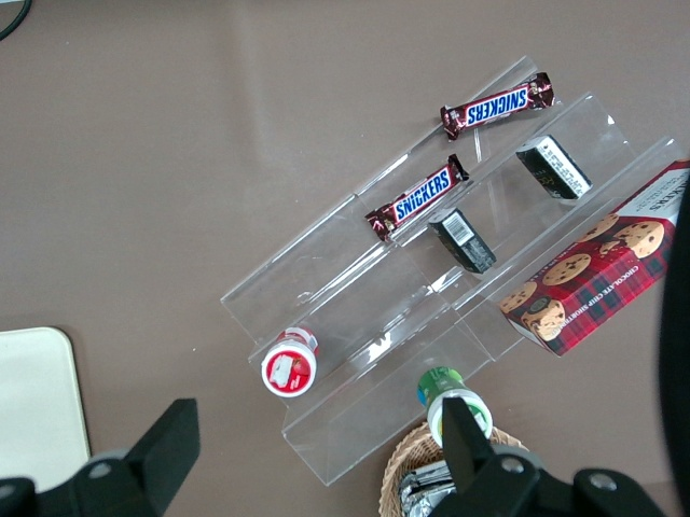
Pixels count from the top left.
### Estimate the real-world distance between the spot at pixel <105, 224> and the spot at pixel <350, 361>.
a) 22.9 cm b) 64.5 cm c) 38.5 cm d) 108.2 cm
c)

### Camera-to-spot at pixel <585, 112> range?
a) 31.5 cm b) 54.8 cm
b)

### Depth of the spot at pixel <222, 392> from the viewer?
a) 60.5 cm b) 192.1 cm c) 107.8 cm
a)

